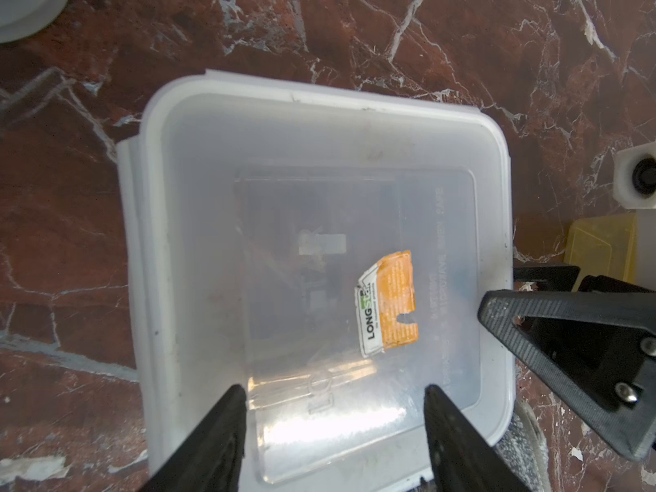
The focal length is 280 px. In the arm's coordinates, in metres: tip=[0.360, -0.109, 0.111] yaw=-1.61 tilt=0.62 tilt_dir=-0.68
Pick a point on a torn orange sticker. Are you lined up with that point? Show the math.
Torn orange sticker: pixel (390, 310)
Where the gripper would land if it went straight down: (280, 326)
Offset right in the picture ≈ 0.043 m
Offset up in the picture ≈ 0.019 m
Picture right, in the arm's axes = (cos(yaw), sin(yaw)) = (cos(-1.61), sin(-1.61)) = (-0.039, -0.999)
Picture up, in the arm's axes = (-sin(yaw), cos(yaw)) = (0.999, -0.039)
Move = offset right × picture right + offset up × picture up = 0.043 × (-0.039, -0.999) + 0.019 × (0.999, -0.039) = (0.017, -0.044) m
Target = tip + move = (0.360, -0.109) + (0.017, -0.044) = (0.377, -0.153) m
Length of the move = √(0.017² + (-0.044)²) = 0.047 m
Lined up (within 0.02 m)? 0.047 ≥ 0.02, so no
